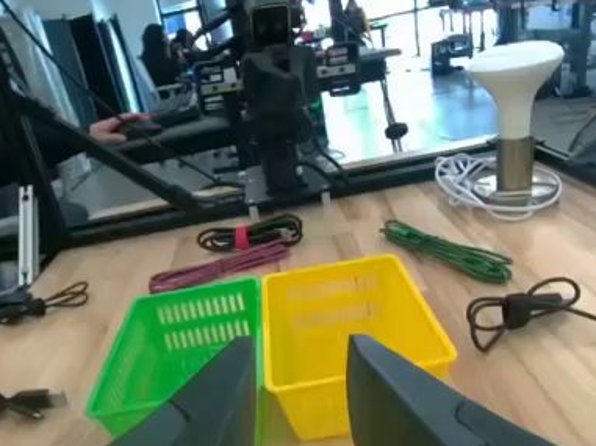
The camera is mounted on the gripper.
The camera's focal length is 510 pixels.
For the green basket at [183, 323] to end up at the yellow basket at [329, 302], does it shift right or left? Answer: right
Determine whether a 0.17 metres forward translation of the gripper moves the fingertips beyond the point level with the green basket at [183, 323]. Reply YES or NO. Answer: NO.
